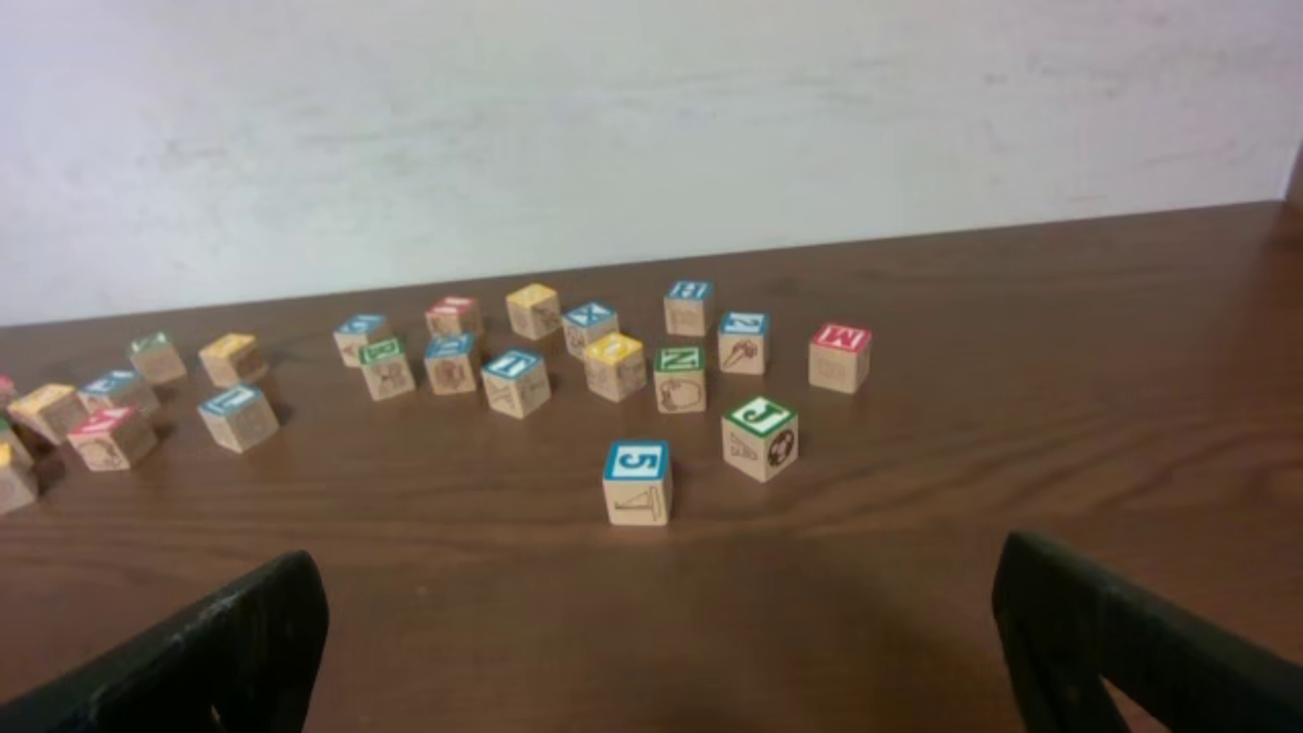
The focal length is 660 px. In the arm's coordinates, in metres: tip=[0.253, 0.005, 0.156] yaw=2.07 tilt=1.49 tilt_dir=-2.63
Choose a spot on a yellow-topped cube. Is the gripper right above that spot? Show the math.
Yellow-topped cube: at (613, 355)
Spot straight below the gripper: below the picture
Gap right in the picture ≈ -0.038 m
Gap up in the picture ≈ 0.306 m
Picture right, in the arm's axes = (cos(yaw), sin(yaw)) = (cos(2.07), sin(2.07)) = (-0.479, 0.878)
Picture up, in the arm's axes = (-sin(yaw), cos(yaw)) = (-0.878, -0.479)
Move = gap right × picture right + gap up × picture up = -0.038 × (-0.479, 0.878) + 0.306 × (-0.878, -0.479) = (-0.250, -0.180) m
Goal = tip + move = (0.253, 0.005) + (-0.250, -0.180) = (0.003, -0.175) m
Distance to move = √((-0.250)² + (-0.180)²) = 0.308 m
Lined up (within 0.02 m)? 0.308 ≥ 0.02, so no
